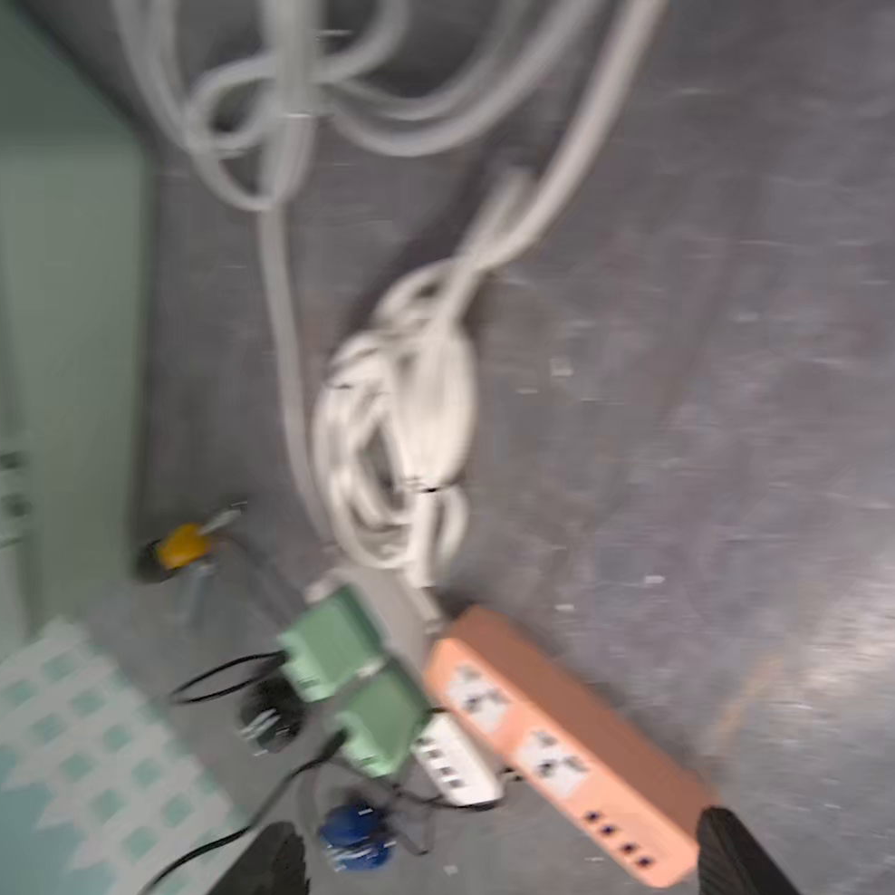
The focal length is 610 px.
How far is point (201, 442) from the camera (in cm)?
43.0
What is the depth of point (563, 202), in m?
0.223
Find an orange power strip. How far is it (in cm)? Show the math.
Position in the image: (613, 783)
Edges: (537, 787), (607, 704)
Size in pixels = √((607 − 537)² + (787 − 704)²) = 109 px
Real size ≈ 5.7 cm
Distance from the camera = focal length × real size ÷ size in pixels = 610 × 5.7 ÷ 109 = 31.9 cm
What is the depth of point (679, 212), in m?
0.204
